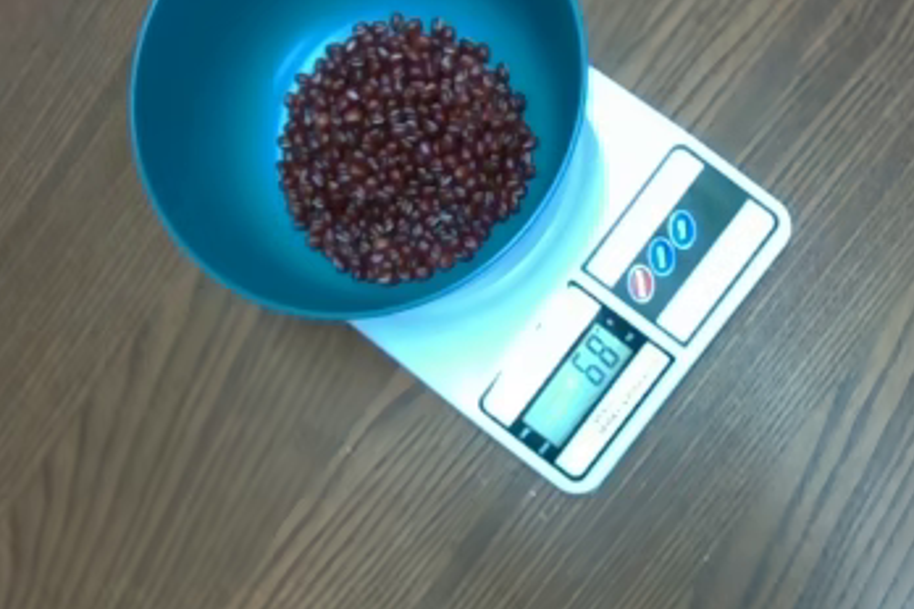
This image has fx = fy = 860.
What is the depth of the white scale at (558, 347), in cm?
36.4
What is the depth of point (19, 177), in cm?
43.0
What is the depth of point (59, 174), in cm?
42.7
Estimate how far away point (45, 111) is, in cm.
43.0
